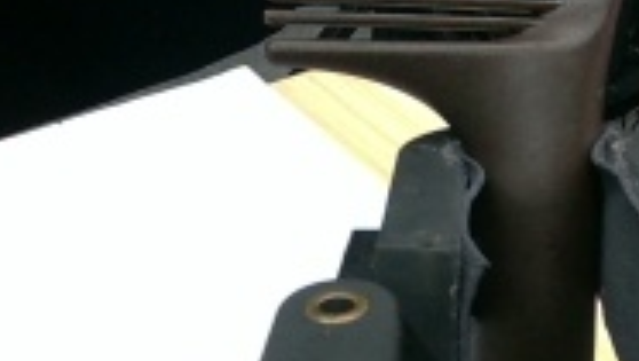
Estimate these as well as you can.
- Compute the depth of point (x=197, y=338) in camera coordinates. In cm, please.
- 34.4 cm.
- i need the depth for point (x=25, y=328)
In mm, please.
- 351 mm.
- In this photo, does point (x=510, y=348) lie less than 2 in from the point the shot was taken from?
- No.
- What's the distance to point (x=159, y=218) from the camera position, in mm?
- 402 mm.
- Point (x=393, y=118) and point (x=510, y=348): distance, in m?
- 0.394 m.
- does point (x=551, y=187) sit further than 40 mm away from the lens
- Yes.
